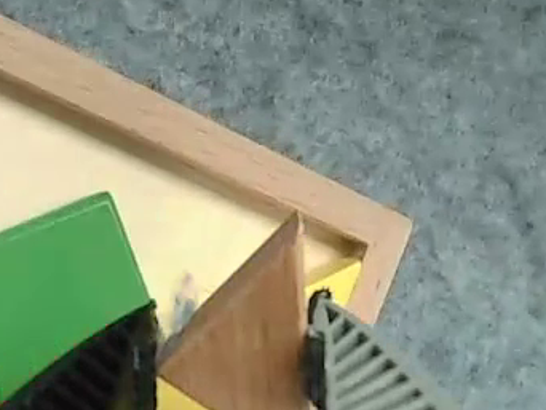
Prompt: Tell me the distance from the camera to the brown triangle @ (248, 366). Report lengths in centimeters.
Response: 11.5 centimeters.

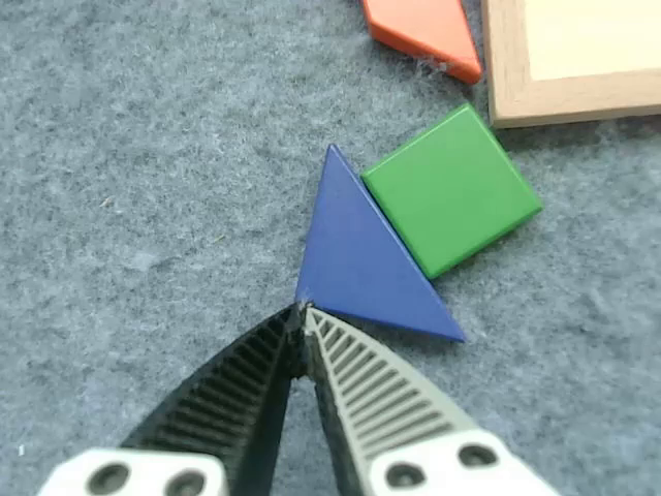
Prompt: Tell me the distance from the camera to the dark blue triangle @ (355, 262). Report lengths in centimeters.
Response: 12.6 centimeters.

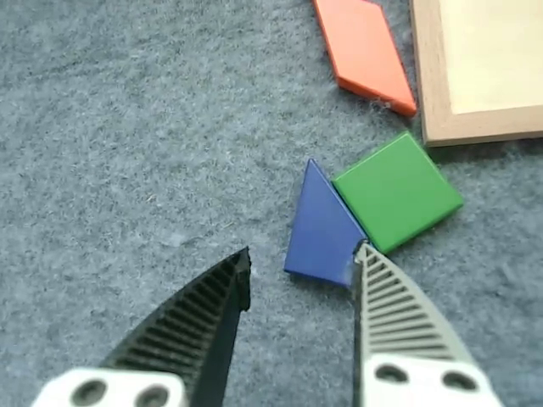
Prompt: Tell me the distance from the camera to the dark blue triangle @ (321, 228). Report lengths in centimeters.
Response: 14.7 centimeters.

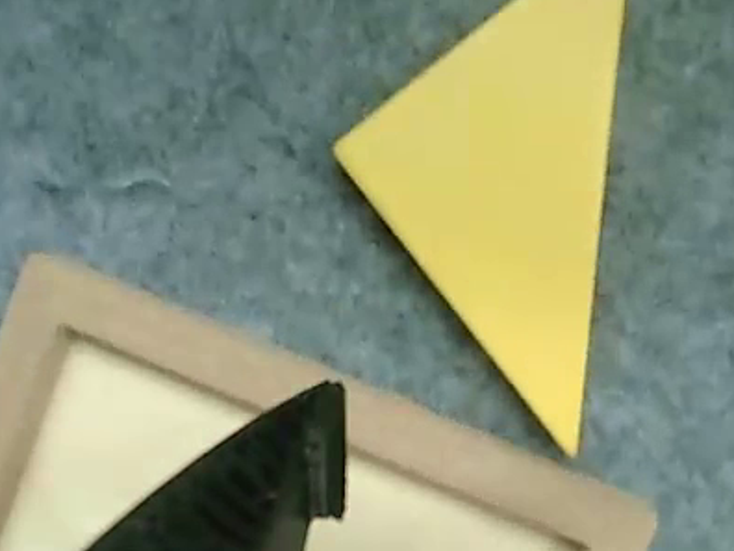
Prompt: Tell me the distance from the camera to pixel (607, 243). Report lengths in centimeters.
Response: 15.5 centimeters.

